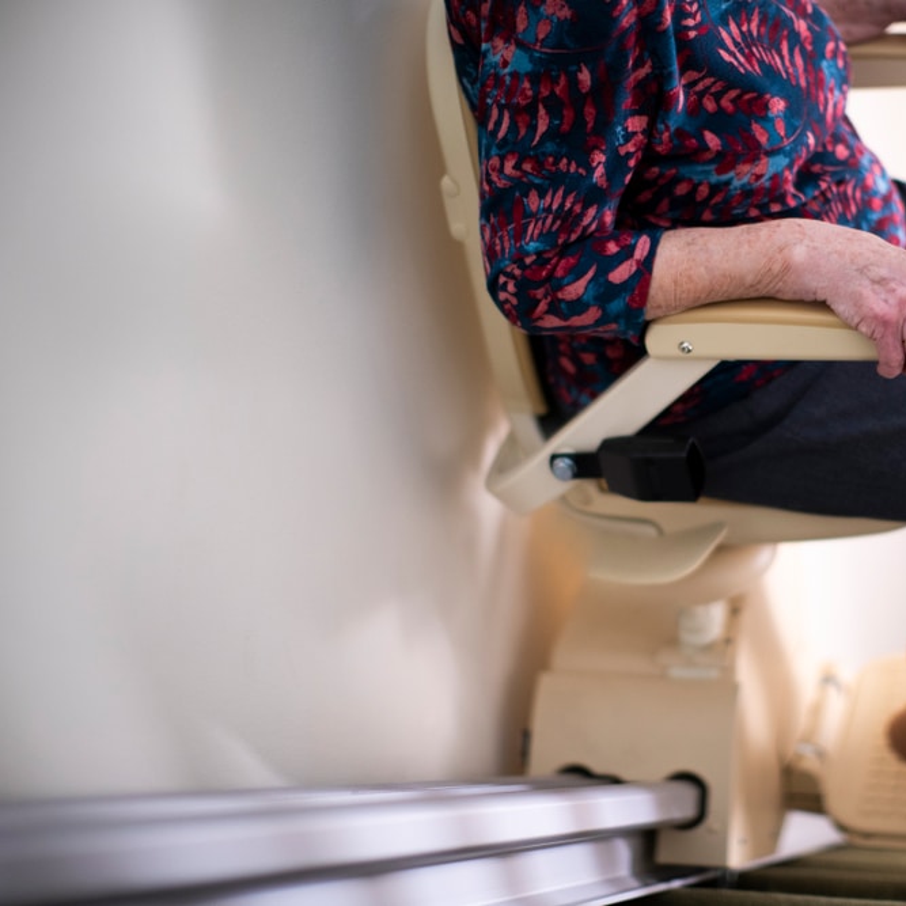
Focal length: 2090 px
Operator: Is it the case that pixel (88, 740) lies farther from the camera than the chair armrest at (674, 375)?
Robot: Nope.
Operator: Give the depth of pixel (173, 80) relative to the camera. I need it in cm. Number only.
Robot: 171.3
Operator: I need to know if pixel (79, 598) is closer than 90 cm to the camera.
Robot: Nope.
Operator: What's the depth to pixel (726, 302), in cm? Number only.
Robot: 182.7
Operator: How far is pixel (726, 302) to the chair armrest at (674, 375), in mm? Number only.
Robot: 107
